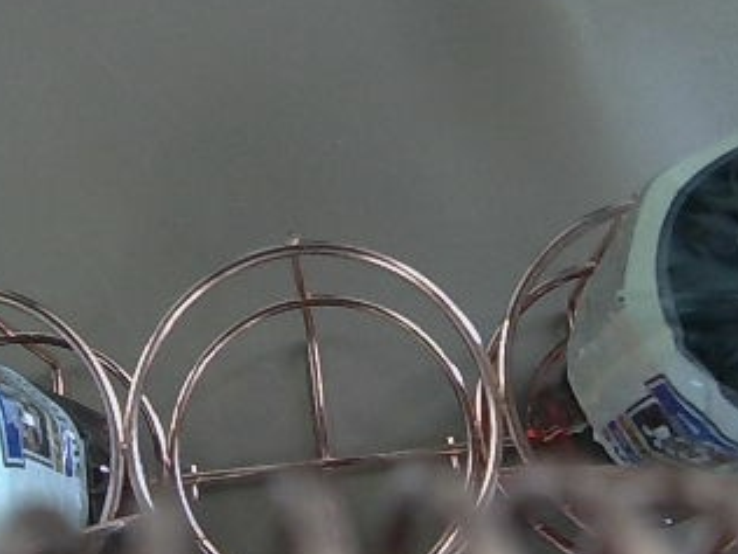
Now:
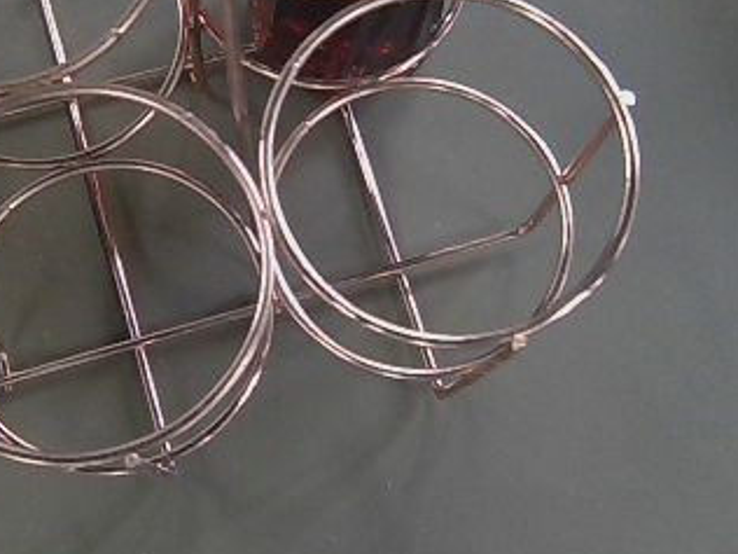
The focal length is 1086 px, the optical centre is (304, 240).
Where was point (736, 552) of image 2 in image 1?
out of view
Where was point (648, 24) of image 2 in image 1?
out of view
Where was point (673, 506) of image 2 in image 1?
out of view
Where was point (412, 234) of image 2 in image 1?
out of view
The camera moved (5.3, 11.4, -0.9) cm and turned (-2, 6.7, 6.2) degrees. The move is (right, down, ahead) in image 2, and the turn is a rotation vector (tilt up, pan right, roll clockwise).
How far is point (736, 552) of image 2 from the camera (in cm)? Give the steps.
Same point in image 1: out of view, so can't triangulate
Depth ≈ 34.0 cm
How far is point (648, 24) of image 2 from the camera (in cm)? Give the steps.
Same point in image 1: out of view, so can't triangulate
Depth ≈ 38.3 cm
